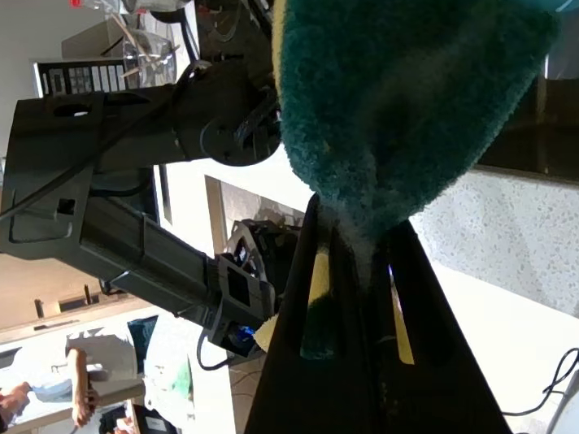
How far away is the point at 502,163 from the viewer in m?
0.455

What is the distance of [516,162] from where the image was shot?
45.5 cm

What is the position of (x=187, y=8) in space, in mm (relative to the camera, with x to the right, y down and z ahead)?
(-204, -419, 1063)

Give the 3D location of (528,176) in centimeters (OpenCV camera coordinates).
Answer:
(19.0, -3.2, 41.1)

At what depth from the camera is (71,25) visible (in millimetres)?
1432

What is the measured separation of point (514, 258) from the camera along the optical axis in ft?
1.409

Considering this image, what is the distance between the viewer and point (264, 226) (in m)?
2.631

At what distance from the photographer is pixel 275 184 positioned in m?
0.823

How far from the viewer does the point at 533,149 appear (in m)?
0.498

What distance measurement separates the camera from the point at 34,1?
1.391 m

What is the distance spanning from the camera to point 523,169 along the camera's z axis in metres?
0.427
